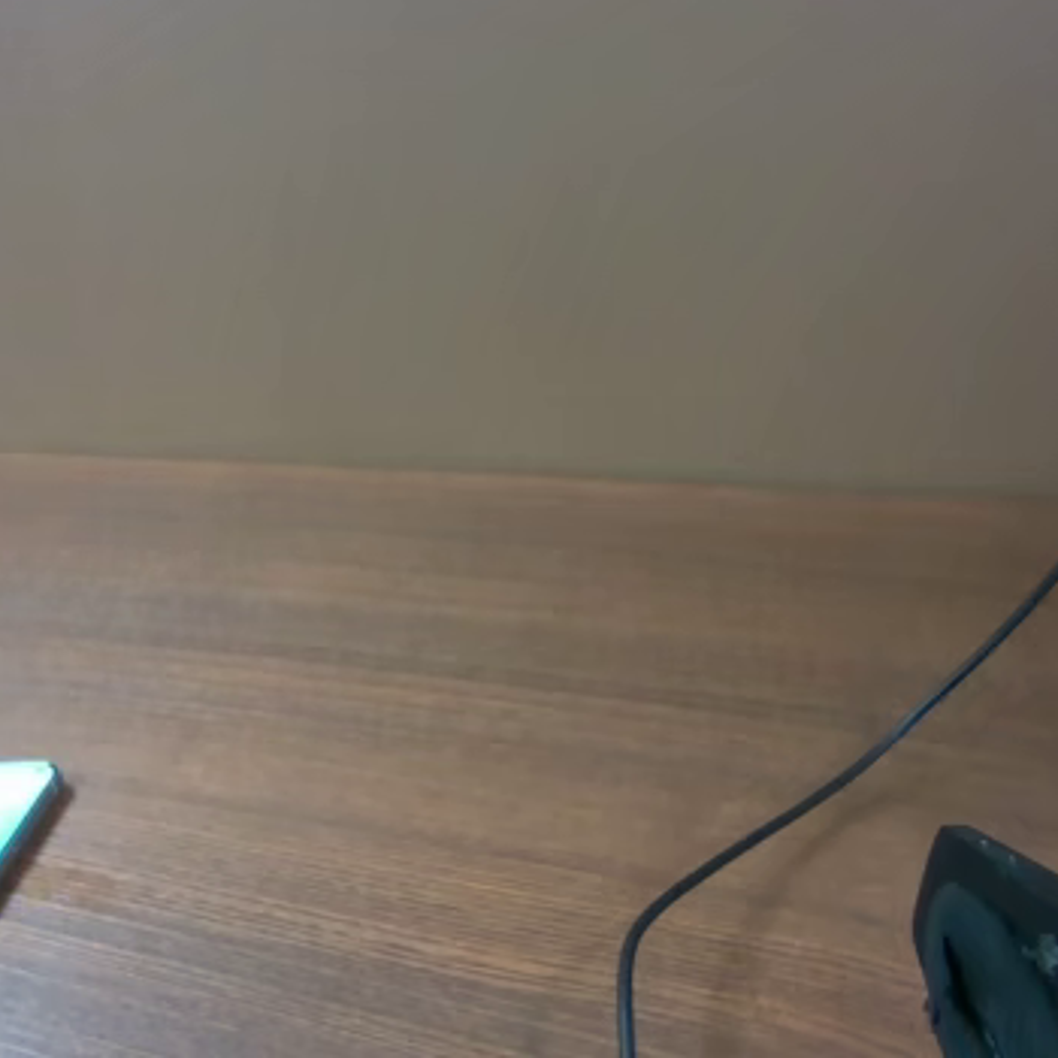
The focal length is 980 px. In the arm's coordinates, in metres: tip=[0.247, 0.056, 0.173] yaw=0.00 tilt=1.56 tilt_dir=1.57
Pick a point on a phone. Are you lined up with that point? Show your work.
Phone: at (4, 796)
Spot straight below the gripper: below the image
Gap right in the image: about -0.184 m
Gap up in the image: about 0.224 m
Image right, in the arm's axes = (cos(yaw), sin(yaw)) = (cos(0.00), sin(0.00)) = (1.000, 0.000)
Image up, in the arm's axes = (-sin(yaw), cos(yaw)) = (0.000, 1.000)
Move = gap right * image right + gap up * image up = -0.184 * (1.000, 0.000) + 0.224 * (0.000, 1.000) = (-0.184, 0.224) m
Target = tip + move = (0.247, 0.056) + (-0.184, 0.224) = (0.063, 0.280) m
Distance to move = sqrt((-0.184)^2 + 0.224^2) = 0.290 m
Lined up (within 0.02 m)? 0.290 >= 0.02, so no
